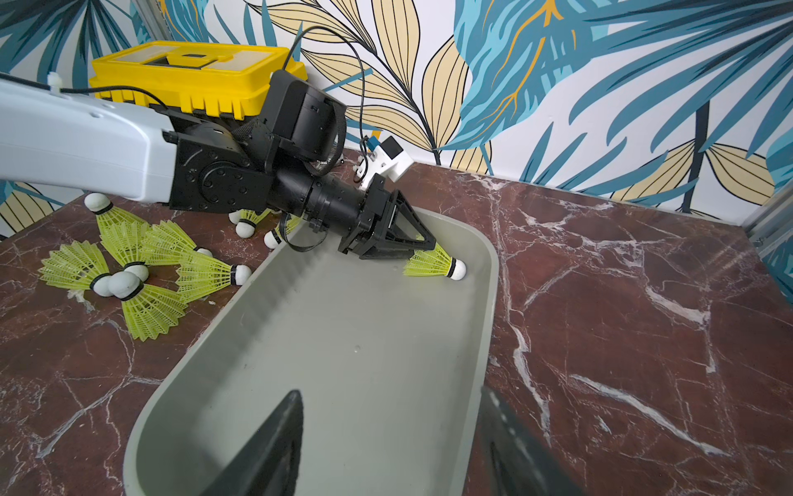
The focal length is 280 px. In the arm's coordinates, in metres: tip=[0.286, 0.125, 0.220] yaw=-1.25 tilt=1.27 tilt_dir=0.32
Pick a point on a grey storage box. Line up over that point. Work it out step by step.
Grey storage box: pixel (343, 365)
Going straight down, the gripper lands at: (394, 494)
Offset right in the image ≈ -0.056 m
Offset up in the image ≈ 0.103 m
Image right, in the arm's axes = (cos(yaw), sin(yaw)) = (cos(-1.25), sin(-1.25)) = (0.315, -0.949)
Image up, in the arm's axes = (-sin(yaw), cos(yaw)) = (0.949, 0.315)
Move = offset right · image right + offset up · image up = -0.056 · (0.315, -0.949) + 0.103 · (0.949, 0.315) = (0.080, 0.086) m
Goal = tip + move = (0.286, 0.125) + (0.080, 0.086) = (0.366, 0.211) m
Distance to move = √(0.080² + 0.086²) = 0.117 m
Already lined up (within 0.02 m)? 0.117 ≥ 0.02, so no
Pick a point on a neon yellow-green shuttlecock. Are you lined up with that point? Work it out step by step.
Neon yellow-green shuttlecock: pixel (433, 263)
Going straight down, the gripper lands at: (394, 494)
Offset right in the image ≈ 0.053 m
Offset up in the image ≈ 0.212 m
Image right, in the arm's axes = (cos(yaw), sin(yaw)) = (cos(-1.25), sin(-1.25)) = (0.315, -0.949)
Image up, in the arm's axes = (-sin(yaw), cos(yaw)) = (0.949, 0.315)
Move = offset right · image right + offset up · image up = 0.053 · (0.315, -0.949) + 0.212 · (0.949, 0.315) = (0.218, 0.016) m
Goal = tip + move = (0.286, 0.125) + (0.218, 0.016) = (0.504, 0.141) m
Distance to move = √(0.218² + 0.016²) = 0.219 m
Lined up (within 0.02 m)? 0.219 ≥ 0.02, so no
